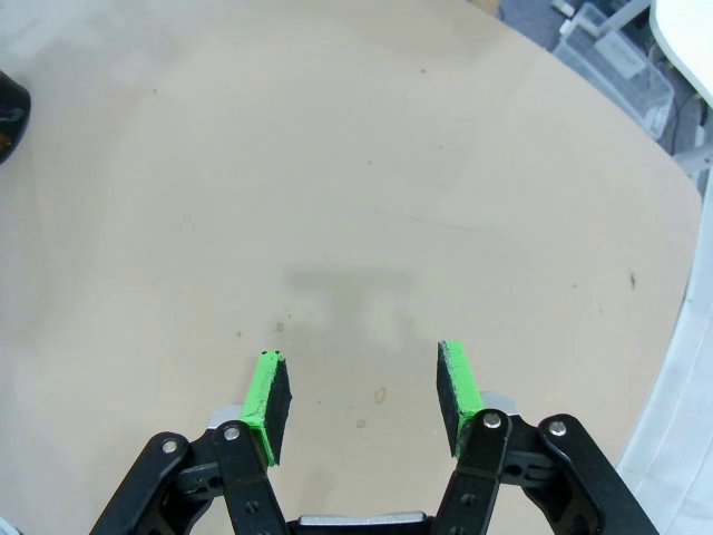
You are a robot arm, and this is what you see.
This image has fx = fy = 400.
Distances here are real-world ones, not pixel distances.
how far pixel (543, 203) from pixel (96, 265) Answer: 12.6 inches.
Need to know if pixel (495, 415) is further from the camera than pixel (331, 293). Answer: No.
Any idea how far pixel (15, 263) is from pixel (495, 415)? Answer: 12.8 inches.
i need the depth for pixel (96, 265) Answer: 9.3 inches.
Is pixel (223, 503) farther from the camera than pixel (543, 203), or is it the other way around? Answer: Pixel (543, 203).
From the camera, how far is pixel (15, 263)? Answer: 8.9 inches.
